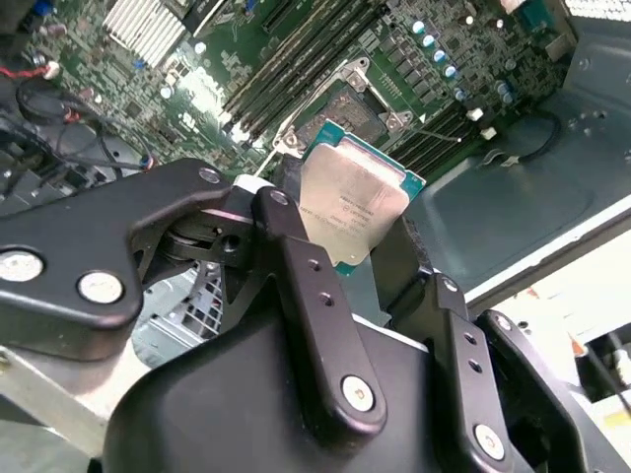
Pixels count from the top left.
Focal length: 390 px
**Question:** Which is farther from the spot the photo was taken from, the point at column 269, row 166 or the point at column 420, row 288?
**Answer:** It's the point at column 269, row 166.

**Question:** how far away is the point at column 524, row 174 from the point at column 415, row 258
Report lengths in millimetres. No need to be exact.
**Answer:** approx 190 millimeters

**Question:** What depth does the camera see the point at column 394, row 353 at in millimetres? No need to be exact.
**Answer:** About 86 millimeters.

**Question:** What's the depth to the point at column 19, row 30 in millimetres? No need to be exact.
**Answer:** The camera is 277 millimeters from the point at column 19, row 30.

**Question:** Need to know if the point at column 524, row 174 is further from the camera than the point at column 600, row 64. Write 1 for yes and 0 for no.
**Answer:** 1

